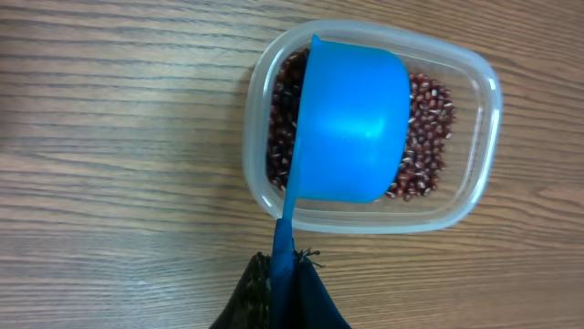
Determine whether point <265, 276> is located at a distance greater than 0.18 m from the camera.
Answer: No
